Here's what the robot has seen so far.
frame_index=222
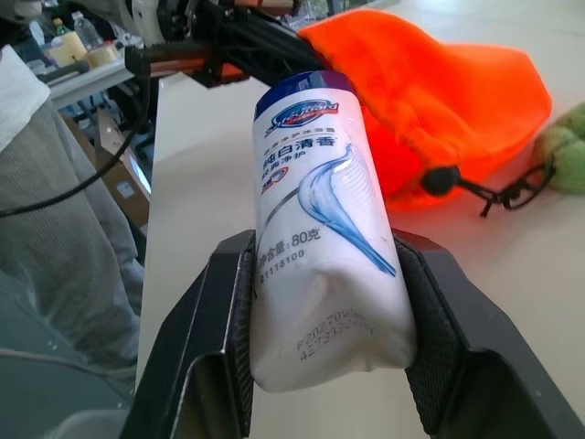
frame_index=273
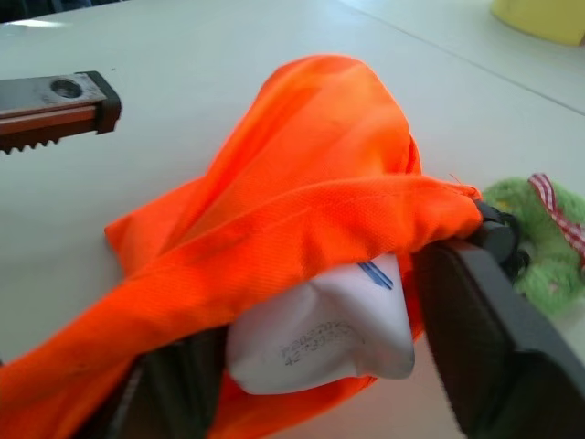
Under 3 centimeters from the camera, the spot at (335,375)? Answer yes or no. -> no
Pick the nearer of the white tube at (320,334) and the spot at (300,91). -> white tube at (320,334)
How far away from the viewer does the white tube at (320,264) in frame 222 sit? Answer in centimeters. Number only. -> 7
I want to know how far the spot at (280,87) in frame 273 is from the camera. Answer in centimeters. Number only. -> 12
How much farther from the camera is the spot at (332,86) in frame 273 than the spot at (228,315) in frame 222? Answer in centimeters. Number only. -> 5
